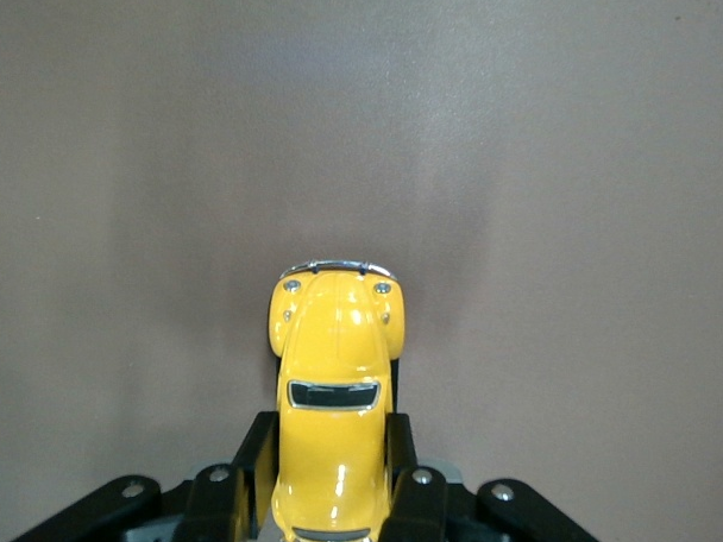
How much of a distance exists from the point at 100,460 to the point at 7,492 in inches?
1.47

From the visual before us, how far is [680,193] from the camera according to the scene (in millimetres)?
172

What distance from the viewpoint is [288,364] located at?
5.87 inches

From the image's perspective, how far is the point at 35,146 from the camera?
163 millimetres

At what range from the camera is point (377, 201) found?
0.555 feet

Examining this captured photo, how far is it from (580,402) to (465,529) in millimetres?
99

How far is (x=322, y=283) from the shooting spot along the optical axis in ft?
0.506

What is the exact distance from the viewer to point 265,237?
0.169 metres

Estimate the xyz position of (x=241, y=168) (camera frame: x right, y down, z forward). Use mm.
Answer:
(-43, -37, 166)

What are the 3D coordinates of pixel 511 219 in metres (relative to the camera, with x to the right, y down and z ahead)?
(0.056, -0.019, 0.171)

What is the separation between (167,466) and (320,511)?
0.070 meters

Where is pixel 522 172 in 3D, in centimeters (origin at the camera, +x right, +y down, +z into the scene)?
(6.0, -3.6, 16.9)

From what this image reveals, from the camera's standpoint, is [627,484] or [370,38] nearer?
[370,38]

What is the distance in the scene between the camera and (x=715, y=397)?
18.2 cm

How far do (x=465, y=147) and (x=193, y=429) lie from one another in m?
0.148

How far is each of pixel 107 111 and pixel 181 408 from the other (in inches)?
4.40

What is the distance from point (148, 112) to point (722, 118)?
210 millimetres

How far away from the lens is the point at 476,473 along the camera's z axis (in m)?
0.182

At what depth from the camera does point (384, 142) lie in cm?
16.7

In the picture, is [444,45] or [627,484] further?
[627,484]
